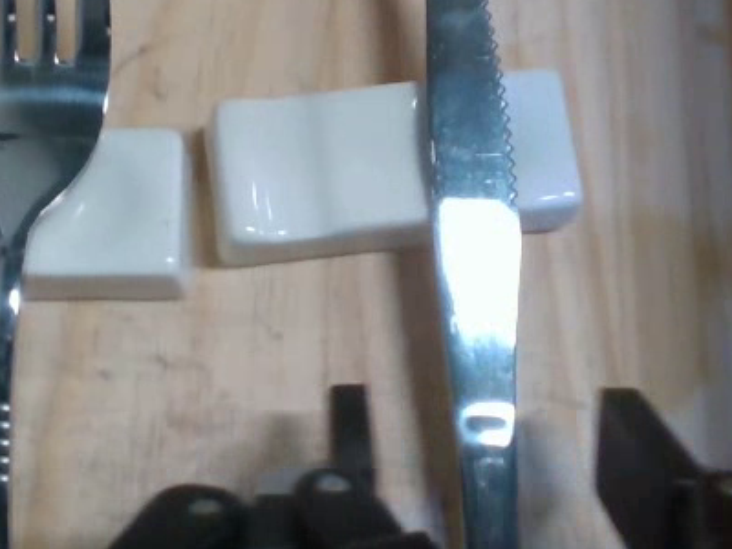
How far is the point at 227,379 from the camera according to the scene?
0.751 ft

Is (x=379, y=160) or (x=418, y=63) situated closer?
(x=379, y=160)

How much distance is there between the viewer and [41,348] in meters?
0.225

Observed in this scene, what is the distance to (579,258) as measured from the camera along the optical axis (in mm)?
245

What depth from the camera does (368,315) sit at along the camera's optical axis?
0.236 meters

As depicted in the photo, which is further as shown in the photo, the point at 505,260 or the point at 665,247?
the point at 665,247

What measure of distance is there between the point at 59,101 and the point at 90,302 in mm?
43

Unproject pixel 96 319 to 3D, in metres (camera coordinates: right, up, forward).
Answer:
(-0.056, -0.009, 0.228)

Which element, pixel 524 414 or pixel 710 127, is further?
pixel 710 127

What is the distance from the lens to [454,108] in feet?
0.755

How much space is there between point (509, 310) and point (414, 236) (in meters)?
0.025

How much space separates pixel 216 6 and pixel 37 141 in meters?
0.059

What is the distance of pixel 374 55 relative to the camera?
9.90 inches

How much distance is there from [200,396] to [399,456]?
1.69 inches

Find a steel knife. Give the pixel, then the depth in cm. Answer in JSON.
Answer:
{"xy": [465, 191], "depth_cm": 22.8}

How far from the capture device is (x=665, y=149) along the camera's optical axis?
254 millimetres

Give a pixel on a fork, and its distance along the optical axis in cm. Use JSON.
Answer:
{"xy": [19, 97], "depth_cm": 21.4}

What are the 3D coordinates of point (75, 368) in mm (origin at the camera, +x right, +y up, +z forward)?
(-60, -20, 225)

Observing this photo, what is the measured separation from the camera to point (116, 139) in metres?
0.221
